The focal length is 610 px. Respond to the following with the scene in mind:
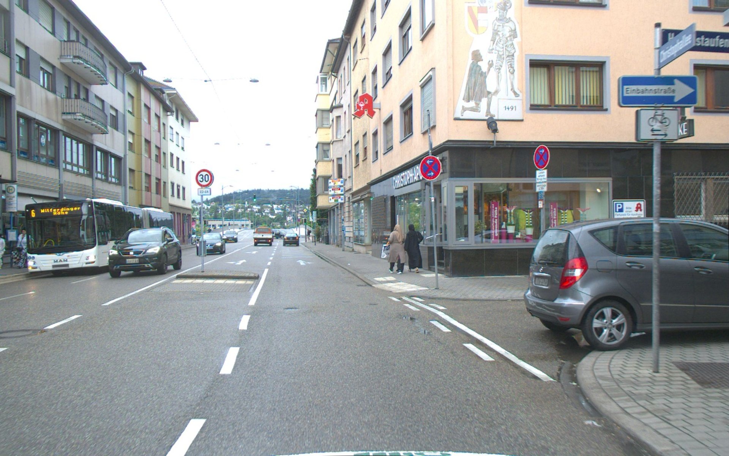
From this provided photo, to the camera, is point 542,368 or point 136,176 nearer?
point 542,368

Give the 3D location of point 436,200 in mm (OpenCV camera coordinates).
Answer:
(2242, -773, 20668)

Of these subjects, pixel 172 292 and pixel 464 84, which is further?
pixel 464 84

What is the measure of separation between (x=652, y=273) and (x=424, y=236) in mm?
13460

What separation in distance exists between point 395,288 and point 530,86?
7.30 meters

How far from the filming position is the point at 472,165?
59.3ft

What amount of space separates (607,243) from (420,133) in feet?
46.7

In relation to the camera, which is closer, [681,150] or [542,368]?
[542,368]

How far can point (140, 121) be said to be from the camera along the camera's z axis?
52312 millimetres

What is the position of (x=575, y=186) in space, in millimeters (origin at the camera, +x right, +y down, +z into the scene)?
(6535, -1140, 19586)

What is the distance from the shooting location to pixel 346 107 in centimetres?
4681

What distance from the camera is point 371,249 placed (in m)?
36.6

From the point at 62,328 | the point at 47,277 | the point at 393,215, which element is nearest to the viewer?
the point at 62,328

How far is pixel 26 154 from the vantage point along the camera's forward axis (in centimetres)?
2970

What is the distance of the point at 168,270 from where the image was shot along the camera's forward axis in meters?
21.7

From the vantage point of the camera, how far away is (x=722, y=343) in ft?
25.1

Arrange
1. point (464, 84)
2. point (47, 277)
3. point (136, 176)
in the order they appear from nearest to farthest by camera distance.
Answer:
point (464, 84) < point (47, 277) < point (136, 176)

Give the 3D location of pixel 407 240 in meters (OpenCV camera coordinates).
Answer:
(1.24, 0.51, 20.28)

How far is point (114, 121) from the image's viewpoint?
45.7 m

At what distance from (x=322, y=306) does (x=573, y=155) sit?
1046 cm

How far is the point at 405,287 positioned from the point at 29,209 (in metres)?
20.8

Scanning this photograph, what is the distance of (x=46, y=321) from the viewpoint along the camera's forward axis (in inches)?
397

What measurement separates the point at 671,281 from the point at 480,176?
1062 centimetres
